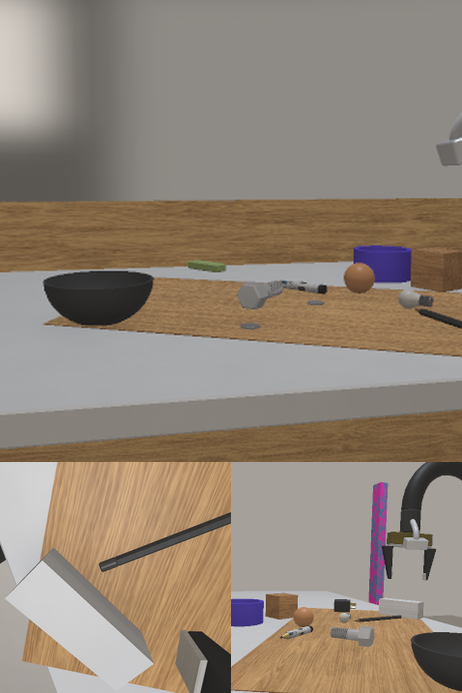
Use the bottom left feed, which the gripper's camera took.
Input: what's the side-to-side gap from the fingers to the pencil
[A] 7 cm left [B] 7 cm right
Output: B
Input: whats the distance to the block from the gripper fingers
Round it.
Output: 6 cm
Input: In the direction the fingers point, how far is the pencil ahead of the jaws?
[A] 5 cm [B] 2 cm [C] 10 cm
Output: C
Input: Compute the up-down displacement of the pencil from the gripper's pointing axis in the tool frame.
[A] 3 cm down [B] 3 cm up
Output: B
